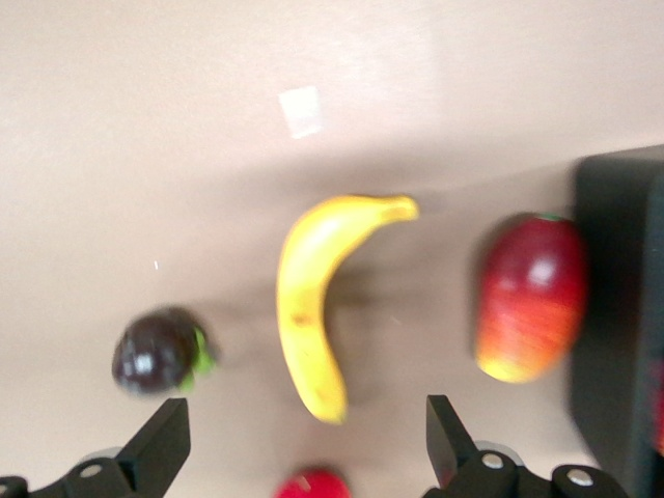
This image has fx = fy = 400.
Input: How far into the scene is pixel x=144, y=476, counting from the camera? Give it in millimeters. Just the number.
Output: 116
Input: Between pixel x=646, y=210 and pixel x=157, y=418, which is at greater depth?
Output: pixel x=646, y=210
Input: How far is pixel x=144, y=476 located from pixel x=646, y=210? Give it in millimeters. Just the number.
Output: 233
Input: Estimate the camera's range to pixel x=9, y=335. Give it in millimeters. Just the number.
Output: 340
